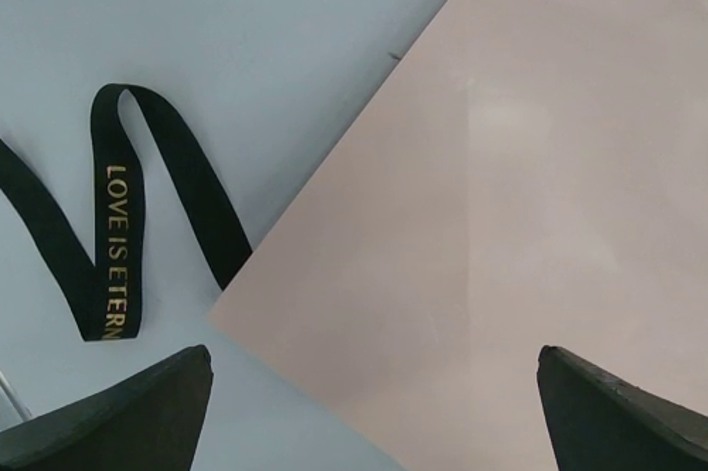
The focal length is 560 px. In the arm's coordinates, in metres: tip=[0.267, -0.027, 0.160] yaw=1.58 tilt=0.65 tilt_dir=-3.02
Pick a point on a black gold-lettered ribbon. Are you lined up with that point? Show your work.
Black gold-lettered ribbon: pixel (106, 229)
Where the gripper would land, going straight down: (403, 261)
Error right in the picture ≈ -0.156 m
Error up in the picture ≈ 0.016 m
Picture right, in the arm's axes = (cos(yaw), sin(yaw)) = (cos(1.58), sin(1.58)) = (-0.009, 1.000)
Picture up, in the arm's axes = (-sin(yaw), cos(yaw)) = (-1.000, -0.009)
Move = error right * picture right + error up * picture up = -0.156 * (-0.009, 1.000) + 0.016 * (-1.000, -0.009) = (-0.015, -0.156) m
Goal = tip + move = (0.267, -0.027) + (-0.015, -0.156) = (0.252, -0.183) m
Length of the move = sqrt((-0.015)^2 + (-0.156)^2) = 0.157 m
Lined up (within 0.02 m)? 0.157 >= 0.02, so no
